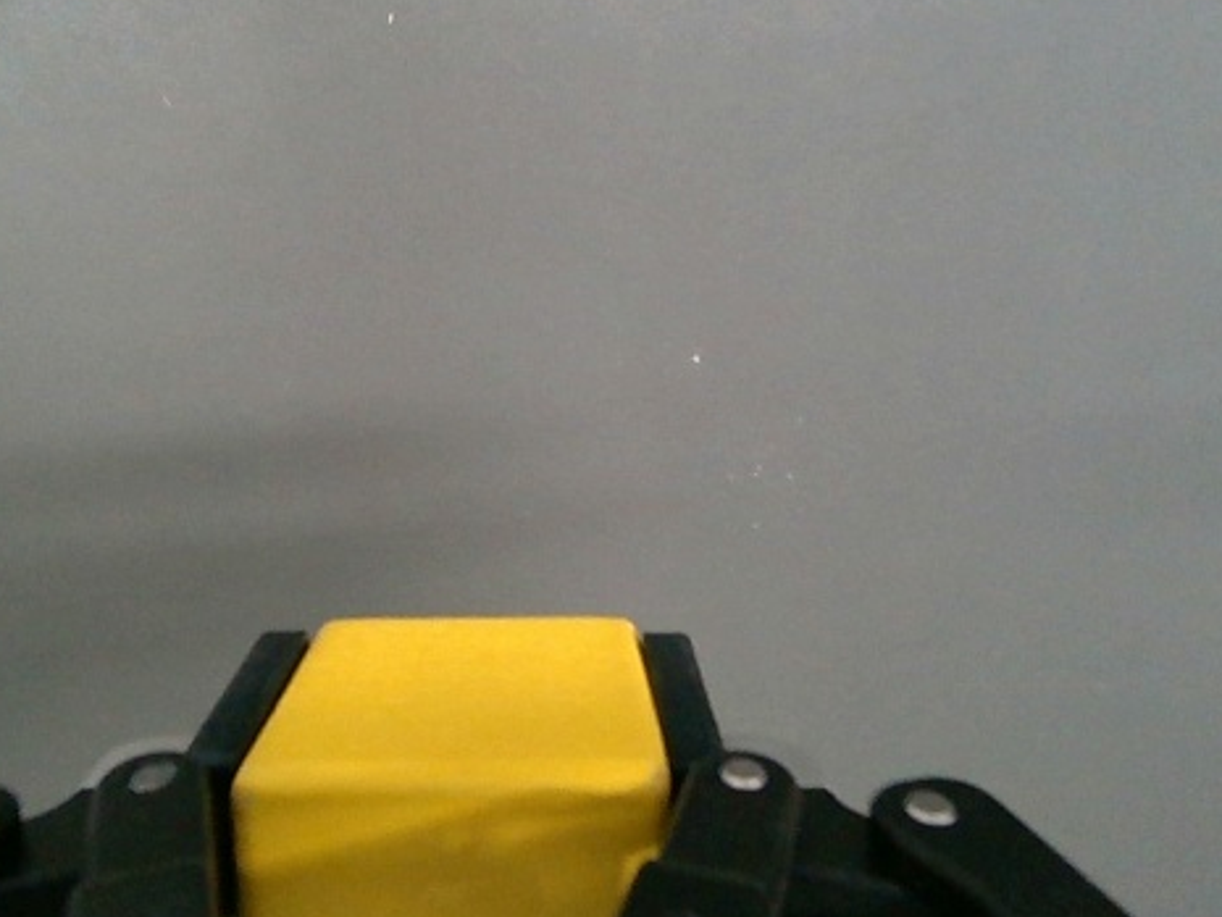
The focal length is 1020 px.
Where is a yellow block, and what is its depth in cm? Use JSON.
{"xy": [450, 789], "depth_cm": 10.9}
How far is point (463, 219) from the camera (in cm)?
52.7
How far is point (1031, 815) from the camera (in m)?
0.616
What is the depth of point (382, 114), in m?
0.514
